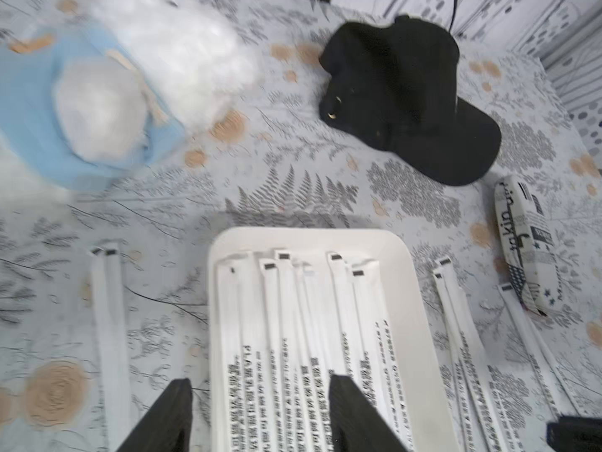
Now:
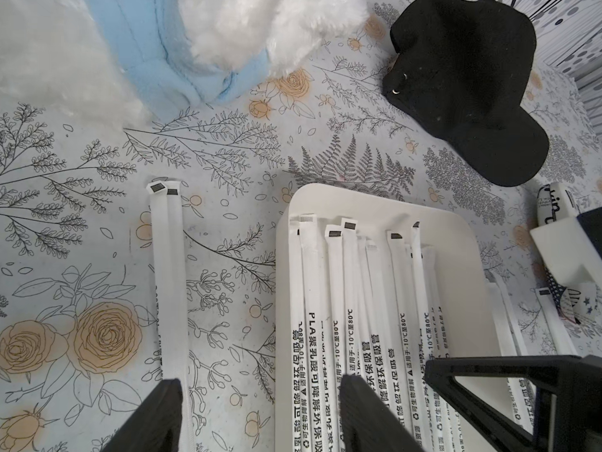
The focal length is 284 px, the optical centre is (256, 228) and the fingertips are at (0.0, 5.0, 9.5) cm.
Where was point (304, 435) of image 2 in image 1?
out of view
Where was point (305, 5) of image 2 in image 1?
[197, 79]
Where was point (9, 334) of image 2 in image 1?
out of view
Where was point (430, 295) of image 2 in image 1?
[374, 310]
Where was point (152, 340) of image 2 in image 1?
[97, 390]
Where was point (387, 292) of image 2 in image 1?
[326, 314]
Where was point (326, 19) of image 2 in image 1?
[219, 87]
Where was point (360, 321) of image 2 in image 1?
[298, 347]
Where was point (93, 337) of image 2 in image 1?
[43, 394]
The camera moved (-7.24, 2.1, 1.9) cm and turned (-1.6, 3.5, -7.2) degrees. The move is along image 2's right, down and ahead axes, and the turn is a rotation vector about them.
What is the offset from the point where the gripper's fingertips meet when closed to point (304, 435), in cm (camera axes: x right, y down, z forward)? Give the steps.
In image 1: out of view, so can't triangulate
Depth by eye ≈ 18.6 cm
Right of the camera ≈ 3.2 cm
Down from the camera ≈ 12.7 cm
From the fingertips = (right, down, depth) − fingertips = (3.2, 12.7, 18.6) − (0.0, 5.0, 9.5) = (3.2, 7.7, 9.1) cm
Between the fingers? no
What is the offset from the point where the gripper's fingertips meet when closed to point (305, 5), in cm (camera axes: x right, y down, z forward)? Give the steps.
In image 1: (197, 79)
Lens distortion: small
With the camera's turn undone = (197, 79) rotated by (1.6, -3.5, 7.2) degrees = (198, 59)
Disparity in x = 198 − 305 = -107 px
Pixels from centre = 198 − 256 = -58 px
Depth = (focal length × move right − pixels from centre × move ahead) ÷ disparity = (284 × (-7.24) − (-58) × 1.9) ÷ (-107) = (-2056.16 − (-110.2)) ÷ (-107) = -1945.96 ÷ (-107) = 18.2 cm
Right of the camera ≈ 3.2 cm
Down from the camera ≈ -13.4 cm
From the fingertips = (right, down, depth) − fingertips = (3.2, -13.4, 18.2) − (0.0, 5.0, 9.5) = (3.2, -18.4, 8.7) cm
Between the fingers? no
